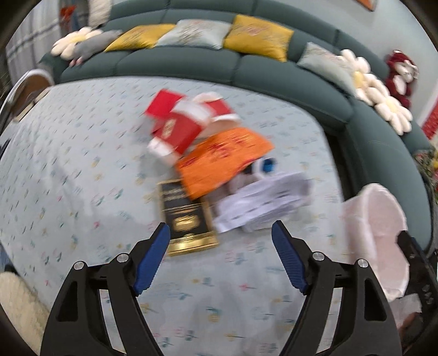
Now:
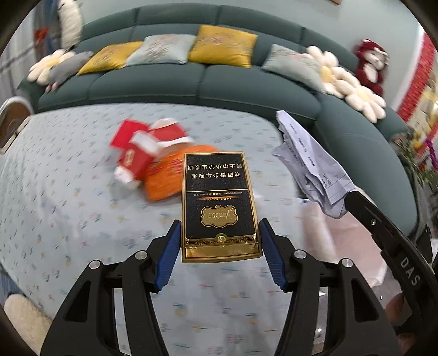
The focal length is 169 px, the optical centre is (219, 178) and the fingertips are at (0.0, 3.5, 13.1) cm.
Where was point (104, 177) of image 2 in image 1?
[132, 149]
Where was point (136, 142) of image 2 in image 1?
[182, 110]
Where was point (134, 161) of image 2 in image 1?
[175, 132]
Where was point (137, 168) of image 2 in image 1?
[178, 141]
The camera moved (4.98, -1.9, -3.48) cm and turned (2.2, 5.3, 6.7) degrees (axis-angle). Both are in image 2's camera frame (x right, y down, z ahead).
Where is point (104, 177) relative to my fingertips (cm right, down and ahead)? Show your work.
Same point in image 1: (132, 149)
Lens distortion: too large to triangulate
Depth by eye ≈ 26.9 cm
Right of the camera ≈ -21.9 cm
Down from the camera ≈ 0.0 cm
From the fingertips = (right, down, depth) - fingertips = (-21.9, 0.0, 26.9) - (0.0, 3.5, 13.1) = (-21.9, -3.5, 13.8) cm
Would the fingertips close on that exact spot? no
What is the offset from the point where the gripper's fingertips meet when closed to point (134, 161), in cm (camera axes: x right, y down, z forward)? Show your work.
Same point in image 1: (175, 132)
Lens distortion: too large to triangulate
Depth by eye ≈ 23.7 cm
Right of the camera ≈ -13.2 cm
Down from the camera ≈ -2.6 cm
From the fingertips = (right, down, depth) - fingertips = (-13.2, -2.6, 23.7) - (0.0, 3.5, 13.1) = (-13.2, -6.1, 10.6) cm
Would the fingertips close on that exact spot? no
